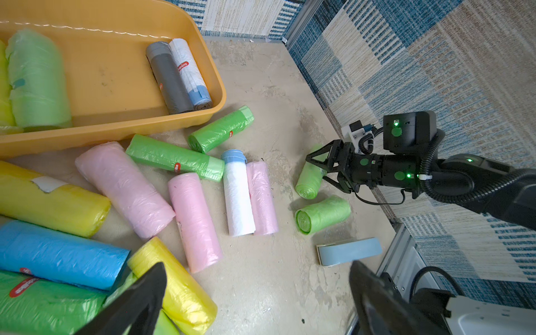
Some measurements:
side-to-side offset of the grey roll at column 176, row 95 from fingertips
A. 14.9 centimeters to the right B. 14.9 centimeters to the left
B
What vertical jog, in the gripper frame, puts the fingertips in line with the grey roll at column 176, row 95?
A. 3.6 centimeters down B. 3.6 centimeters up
B
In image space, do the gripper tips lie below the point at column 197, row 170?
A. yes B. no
A
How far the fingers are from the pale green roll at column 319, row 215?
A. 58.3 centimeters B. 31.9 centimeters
B
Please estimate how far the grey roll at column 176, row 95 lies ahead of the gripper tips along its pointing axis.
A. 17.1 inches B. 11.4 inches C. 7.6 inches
B
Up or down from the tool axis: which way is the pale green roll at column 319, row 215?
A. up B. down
B
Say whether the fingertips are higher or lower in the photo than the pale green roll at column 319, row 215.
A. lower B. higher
A
